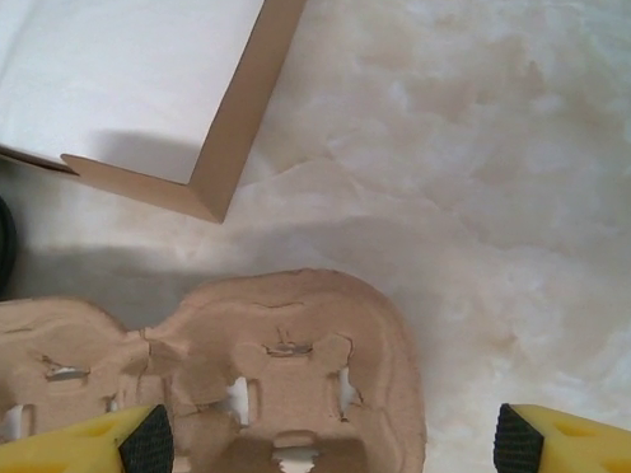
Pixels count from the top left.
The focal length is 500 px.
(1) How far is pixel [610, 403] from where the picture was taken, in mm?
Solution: 225 millimeters
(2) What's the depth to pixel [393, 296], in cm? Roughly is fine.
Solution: 24 centimeters
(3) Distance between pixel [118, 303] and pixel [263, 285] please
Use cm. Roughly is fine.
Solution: 9 centimeters
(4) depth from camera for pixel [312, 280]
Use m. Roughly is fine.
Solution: 0.20 meters
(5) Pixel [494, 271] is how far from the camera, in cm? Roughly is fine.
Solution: 24 centimeters
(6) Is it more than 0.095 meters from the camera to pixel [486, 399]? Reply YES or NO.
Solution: YES
